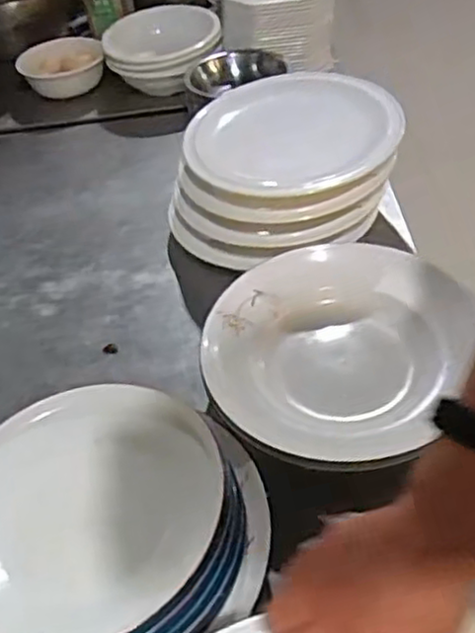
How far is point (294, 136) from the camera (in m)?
0.898
